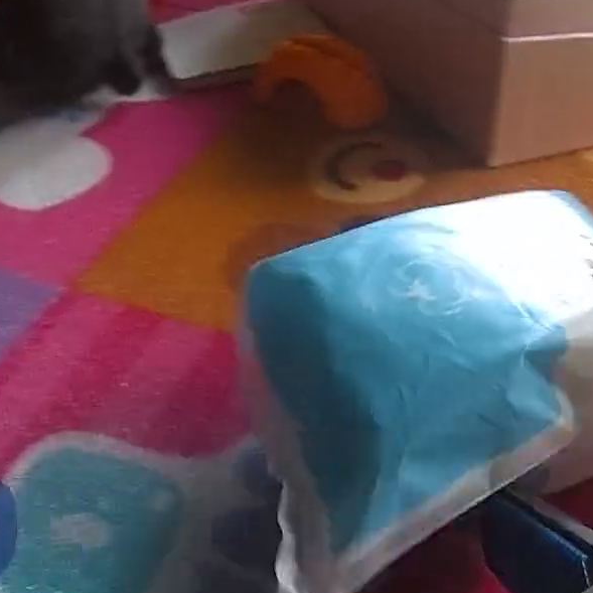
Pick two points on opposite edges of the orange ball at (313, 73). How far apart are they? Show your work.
True span ≈ 5.3 cm
Opposite edges: (266, 56), (388, 102)
Apparent span = √((388 - 266)² + (102 - 56)²) = 130 px
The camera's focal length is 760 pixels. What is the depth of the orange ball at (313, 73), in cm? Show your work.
Depth = focal length × true span / apparent span = 760 × 5.3 / 130 = 31.0 cm
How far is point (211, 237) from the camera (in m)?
0.25
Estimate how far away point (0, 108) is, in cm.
33.7
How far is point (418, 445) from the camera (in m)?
0.12
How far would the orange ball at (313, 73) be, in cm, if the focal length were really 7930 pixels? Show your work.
Depth = focal length × true span / apparent span = 7930 × 5.3 / 130 = 323.3 cm
